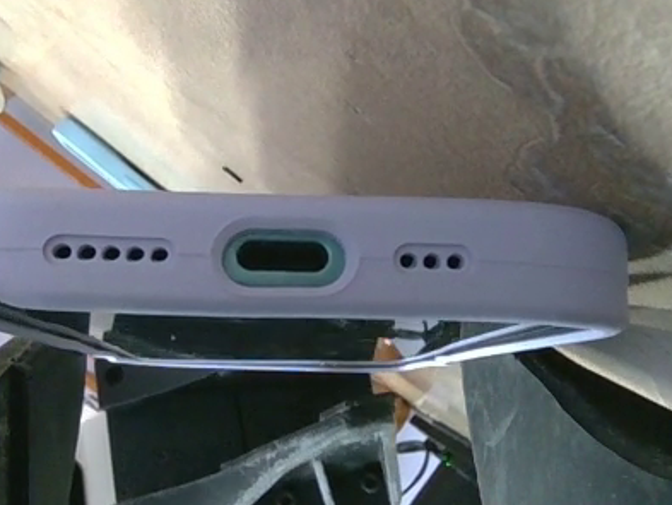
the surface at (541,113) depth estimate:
7.0 centimeters.
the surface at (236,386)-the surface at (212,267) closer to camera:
The surface at (212,267).
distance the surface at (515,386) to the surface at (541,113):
5.4 centimeters.
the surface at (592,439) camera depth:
8.5 centimeters.
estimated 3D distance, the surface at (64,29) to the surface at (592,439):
16.9 centimeters.
